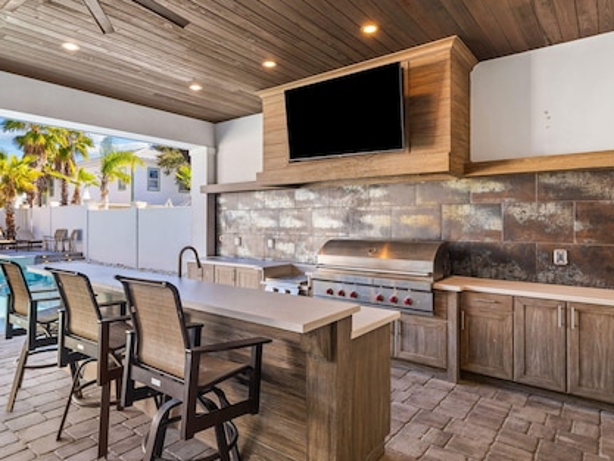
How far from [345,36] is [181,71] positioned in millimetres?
1740

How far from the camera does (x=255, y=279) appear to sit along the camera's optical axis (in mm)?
4896

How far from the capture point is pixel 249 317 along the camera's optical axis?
186 cm

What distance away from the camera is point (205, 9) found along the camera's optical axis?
2883 mm

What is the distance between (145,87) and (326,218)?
8.60 ft

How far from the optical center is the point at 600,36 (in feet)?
11.7

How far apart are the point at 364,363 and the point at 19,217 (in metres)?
17.6

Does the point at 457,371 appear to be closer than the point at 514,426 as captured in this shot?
No

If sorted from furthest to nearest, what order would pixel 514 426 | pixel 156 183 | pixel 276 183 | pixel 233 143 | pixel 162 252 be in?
pixel 156 183
pixel 162 252
pixel 233 143
pixel 276 183
pixel 514 426

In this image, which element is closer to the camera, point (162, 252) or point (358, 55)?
point (358, 55)

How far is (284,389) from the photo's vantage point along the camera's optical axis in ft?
7.08

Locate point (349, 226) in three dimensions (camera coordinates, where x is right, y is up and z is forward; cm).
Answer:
(49, 6, 487)

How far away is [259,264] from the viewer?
16.8ft

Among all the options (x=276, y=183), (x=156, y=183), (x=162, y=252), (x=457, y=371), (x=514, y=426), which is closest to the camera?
(x=514, y=426)

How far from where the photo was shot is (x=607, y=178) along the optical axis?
11.6ft

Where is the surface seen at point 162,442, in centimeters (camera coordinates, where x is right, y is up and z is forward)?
(-80, -117, 223)

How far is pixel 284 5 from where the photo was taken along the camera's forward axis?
2.87m

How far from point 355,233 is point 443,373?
5.76ft

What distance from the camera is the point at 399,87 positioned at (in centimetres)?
367

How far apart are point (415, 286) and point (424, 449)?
1470mm

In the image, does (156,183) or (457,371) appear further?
(156,183)

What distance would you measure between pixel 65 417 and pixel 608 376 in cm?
373

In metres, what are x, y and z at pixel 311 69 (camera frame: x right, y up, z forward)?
(0.03, 1.65, 4.16)
